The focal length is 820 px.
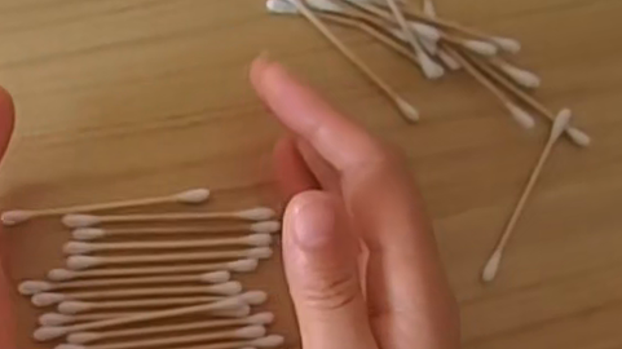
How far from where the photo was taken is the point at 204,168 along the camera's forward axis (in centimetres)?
29.3

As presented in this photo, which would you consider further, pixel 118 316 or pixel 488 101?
pixel 488 101

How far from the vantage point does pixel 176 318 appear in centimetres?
28.2

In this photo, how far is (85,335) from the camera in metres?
0.275

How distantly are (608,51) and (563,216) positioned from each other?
0.072 meters

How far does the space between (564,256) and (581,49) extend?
84 mm

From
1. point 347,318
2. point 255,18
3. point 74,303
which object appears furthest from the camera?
point 255,18

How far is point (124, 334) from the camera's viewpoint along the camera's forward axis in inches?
10.96

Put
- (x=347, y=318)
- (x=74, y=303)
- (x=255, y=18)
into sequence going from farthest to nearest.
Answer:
(x=255, y=18) > (x=74, y=303) > (x=347, y=318)

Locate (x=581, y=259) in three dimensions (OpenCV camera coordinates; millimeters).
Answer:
(102, 32, 314)

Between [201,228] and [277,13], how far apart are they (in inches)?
3.33

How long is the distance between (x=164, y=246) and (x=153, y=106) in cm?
5.1

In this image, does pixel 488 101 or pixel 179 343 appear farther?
pixel 488 101

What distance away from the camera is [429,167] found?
0.314 m

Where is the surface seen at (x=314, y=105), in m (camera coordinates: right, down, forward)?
(0.001, -0.020, 0.240)

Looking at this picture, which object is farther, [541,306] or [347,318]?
[541,306]

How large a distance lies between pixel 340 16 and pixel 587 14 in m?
0.102

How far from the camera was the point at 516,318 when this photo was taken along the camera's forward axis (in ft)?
1.004

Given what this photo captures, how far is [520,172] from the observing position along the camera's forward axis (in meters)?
0.314

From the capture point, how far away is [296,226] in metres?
0.218

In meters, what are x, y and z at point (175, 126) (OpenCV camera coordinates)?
(-0.049, -0.017, 0.295)

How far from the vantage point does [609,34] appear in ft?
1.107

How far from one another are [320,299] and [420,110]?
0.120 metres
